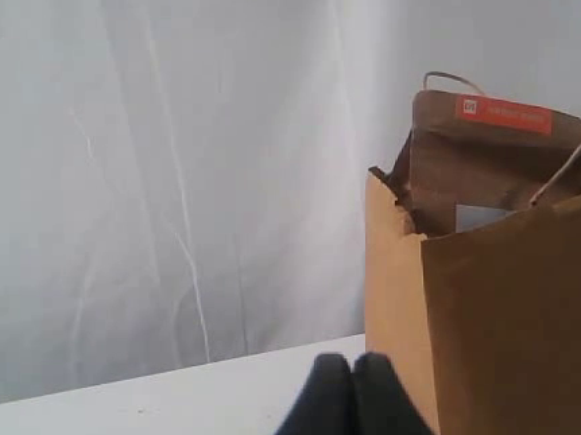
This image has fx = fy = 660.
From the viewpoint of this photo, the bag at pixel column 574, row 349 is 282 millimeters away.
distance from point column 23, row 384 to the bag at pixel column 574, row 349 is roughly 667 millimeters
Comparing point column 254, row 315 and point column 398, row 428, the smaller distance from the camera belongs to point column 398, row 428.
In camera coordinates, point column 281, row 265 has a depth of 806 millimeters.
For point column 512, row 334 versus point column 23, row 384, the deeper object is point column 23, row 384.
